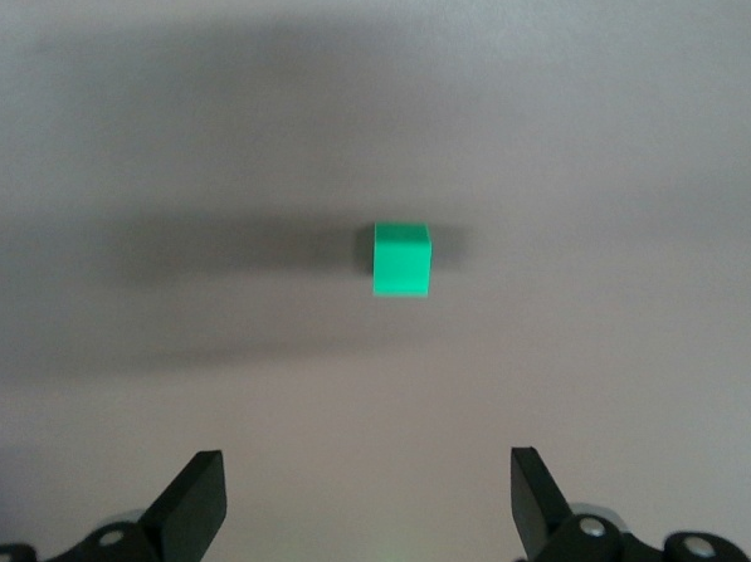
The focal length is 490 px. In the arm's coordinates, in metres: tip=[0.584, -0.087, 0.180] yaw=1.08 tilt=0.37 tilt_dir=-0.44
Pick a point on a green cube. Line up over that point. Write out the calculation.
Green cube: at (401, 273)
Going straight down, the gripper lands at: (375, 258)
Error right in the picture ≈ 0.016 m
Error up in the picture ≈ -0.009 m
Picture right, in the arm's axes = (cos(yaw), sin(yaw)) = (cos(1.08), sin(1.08)) = (0.471, 0.882)
Picture up, in the arm's axes = (-sin(yaw), cos(yaw)) = (-0.882, 0.471)
Move = error right · picture right + error up · picture up = 0.016 · (0.471, 0.882) + (-0.009) · (-0.882, 0.471) = (0.015, 0.010) m
Target = tip + move = (0.584, -0.087) + (0.015, 0.010) = (0.599, -0.077) m
Distance to move = √(0.015² + 0.010²) = 0.018 m
Lined up before the move (within 0.02 m)? 0.018 < 0.02, so yes
